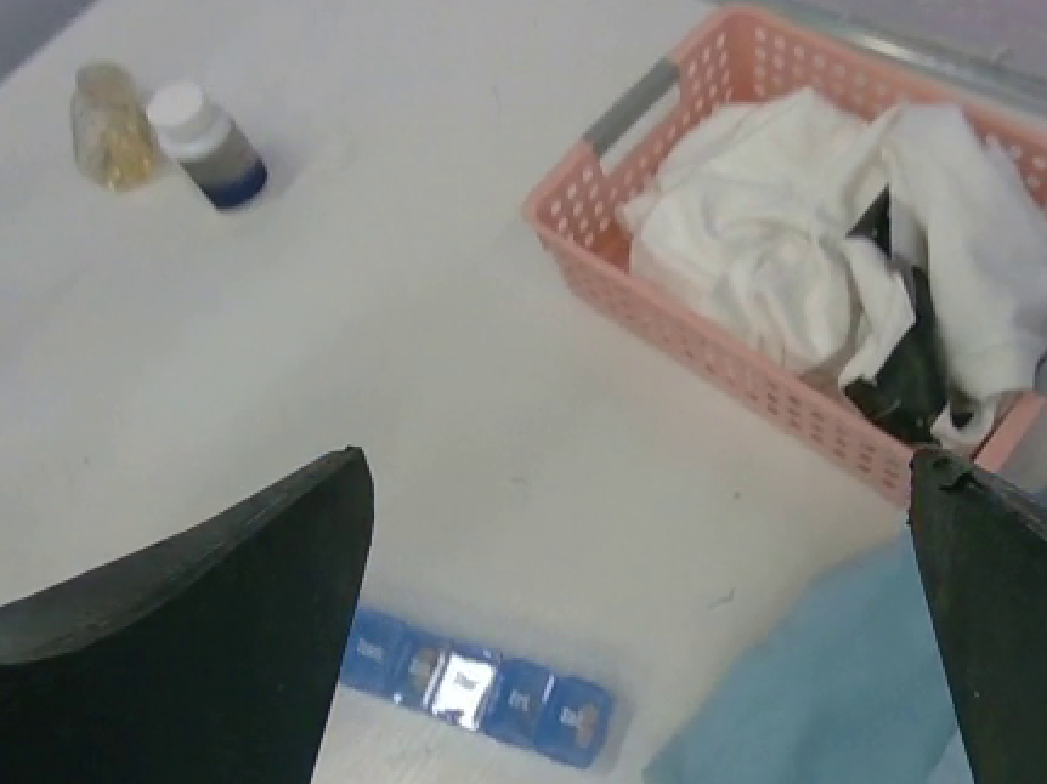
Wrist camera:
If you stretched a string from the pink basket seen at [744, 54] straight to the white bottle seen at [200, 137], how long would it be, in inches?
14.2 inches.
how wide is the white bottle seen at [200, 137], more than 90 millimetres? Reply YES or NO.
NO.
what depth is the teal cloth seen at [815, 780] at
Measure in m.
0.443 metres.
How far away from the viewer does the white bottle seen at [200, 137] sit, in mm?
621 millimetres.
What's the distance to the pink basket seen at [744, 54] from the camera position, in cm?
61.3 centimetres.
